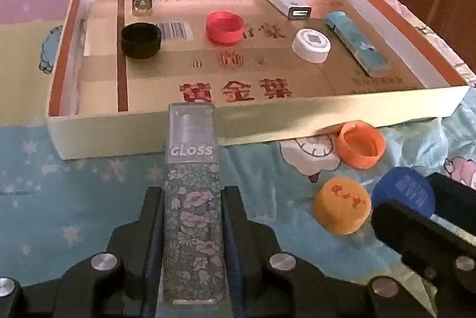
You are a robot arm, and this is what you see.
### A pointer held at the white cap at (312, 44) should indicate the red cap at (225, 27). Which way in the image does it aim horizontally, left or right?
Left.

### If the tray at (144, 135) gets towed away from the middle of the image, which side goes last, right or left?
Right.

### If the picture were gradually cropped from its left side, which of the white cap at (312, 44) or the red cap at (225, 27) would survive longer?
The white cap.

